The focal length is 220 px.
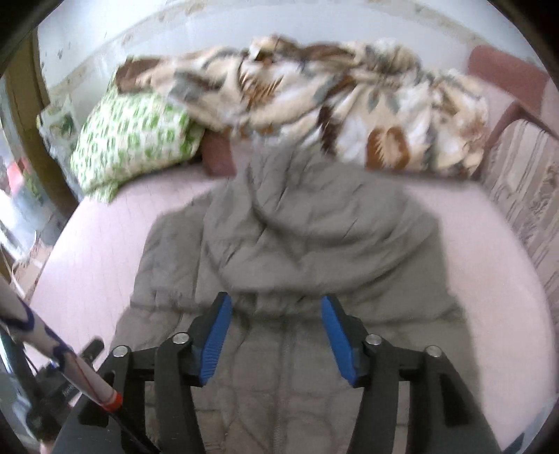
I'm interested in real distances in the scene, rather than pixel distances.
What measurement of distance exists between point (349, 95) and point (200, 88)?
0.337 m

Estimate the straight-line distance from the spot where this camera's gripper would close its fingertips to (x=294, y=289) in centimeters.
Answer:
6.1

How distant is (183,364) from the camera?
0.063m

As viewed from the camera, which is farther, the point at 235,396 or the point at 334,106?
the point at 334,106

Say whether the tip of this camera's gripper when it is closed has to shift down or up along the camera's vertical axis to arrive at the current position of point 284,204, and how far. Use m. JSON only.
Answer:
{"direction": "up", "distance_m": 0.079}

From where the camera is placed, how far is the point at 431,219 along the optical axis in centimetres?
26.7

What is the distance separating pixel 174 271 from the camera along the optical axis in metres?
0.249

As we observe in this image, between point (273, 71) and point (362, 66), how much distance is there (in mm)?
245

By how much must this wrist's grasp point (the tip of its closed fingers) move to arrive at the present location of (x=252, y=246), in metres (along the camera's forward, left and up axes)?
(0.087, 0.026, 0.030)

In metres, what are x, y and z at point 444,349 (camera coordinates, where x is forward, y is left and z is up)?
(0.178, -0.208, -0.134)

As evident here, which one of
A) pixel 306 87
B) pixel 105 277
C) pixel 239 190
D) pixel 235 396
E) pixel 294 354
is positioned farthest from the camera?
pixel 306 87

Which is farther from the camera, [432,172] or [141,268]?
[432,172]

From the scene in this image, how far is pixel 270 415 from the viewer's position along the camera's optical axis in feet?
0.554

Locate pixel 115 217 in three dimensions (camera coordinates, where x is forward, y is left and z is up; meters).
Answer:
(0.448, 0.425, 0.062)

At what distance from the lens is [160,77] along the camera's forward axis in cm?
34.4

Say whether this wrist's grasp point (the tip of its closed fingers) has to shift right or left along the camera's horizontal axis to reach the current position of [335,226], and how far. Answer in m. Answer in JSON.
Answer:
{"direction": "right", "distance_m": 0.064}

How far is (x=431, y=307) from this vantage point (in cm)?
21.8

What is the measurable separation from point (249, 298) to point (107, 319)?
0.940 feet

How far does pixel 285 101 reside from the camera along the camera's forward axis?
416mm

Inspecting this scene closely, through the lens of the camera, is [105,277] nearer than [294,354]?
No

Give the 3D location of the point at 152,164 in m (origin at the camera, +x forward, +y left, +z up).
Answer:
(0.444, 0.306, 0.189)

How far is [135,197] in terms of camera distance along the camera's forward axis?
1.583ft

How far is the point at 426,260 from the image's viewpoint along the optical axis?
24.1 centimetres

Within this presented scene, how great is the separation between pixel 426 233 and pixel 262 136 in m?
0.371

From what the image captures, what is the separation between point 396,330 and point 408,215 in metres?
0.145

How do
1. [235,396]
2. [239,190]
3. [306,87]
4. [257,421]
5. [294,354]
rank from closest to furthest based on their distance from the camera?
1. [257,421]
2. [235,396]
3. [294,354]
4. [239,190]
5. [306,87]

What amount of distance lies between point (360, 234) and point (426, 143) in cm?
37.3
